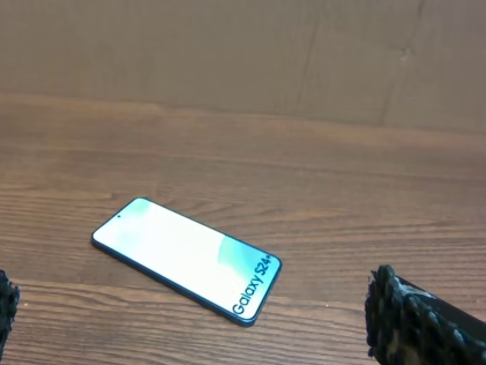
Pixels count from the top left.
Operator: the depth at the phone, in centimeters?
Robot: 30.7 cm
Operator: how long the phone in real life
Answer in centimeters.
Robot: 15.4 cm
